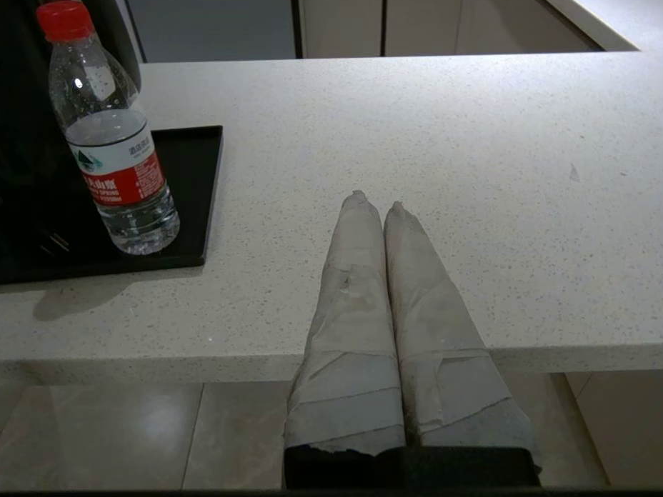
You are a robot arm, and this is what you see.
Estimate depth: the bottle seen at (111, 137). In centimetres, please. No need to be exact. ~36 centimetres
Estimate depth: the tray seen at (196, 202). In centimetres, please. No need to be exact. ~48 centimetres
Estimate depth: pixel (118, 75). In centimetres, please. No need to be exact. ~35 centimetres
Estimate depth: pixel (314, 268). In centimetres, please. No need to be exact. ~40 centimetres
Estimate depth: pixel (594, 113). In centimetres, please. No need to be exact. ~60 centimetres
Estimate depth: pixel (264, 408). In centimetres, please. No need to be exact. ~120 centimetres
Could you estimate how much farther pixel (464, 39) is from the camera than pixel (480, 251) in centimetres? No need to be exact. ~152 centimetres
